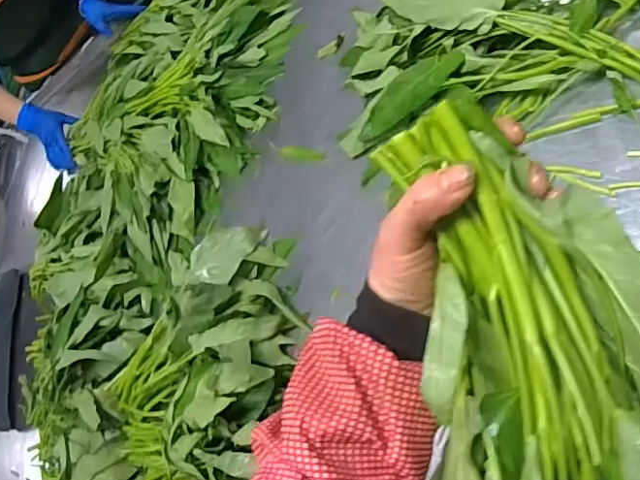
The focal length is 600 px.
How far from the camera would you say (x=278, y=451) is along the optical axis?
0.313 meters

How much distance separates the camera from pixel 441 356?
266 mm

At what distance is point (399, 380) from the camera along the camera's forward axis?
0.994 feet

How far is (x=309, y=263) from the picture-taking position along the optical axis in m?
0.728

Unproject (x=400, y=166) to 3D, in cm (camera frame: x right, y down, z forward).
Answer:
(4.1, -3.8, 30.7)

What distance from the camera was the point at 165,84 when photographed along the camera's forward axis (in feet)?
3.233

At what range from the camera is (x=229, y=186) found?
86.1 cm

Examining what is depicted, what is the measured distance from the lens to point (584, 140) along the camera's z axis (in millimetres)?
550

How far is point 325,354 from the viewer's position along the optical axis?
12.78 inches

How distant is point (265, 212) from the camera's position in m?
0.803
